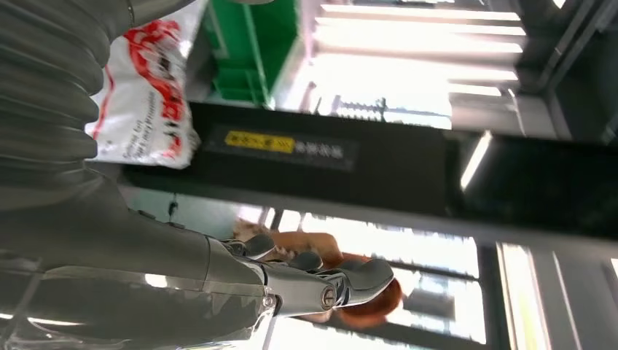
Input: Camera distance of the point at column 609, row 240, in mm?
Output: 319mm
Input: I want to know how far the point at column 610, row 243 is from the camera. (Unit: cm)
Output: 31.8cm
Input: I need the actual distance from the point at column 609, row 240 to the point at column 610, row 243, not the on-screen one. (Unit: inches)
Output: 0.1in
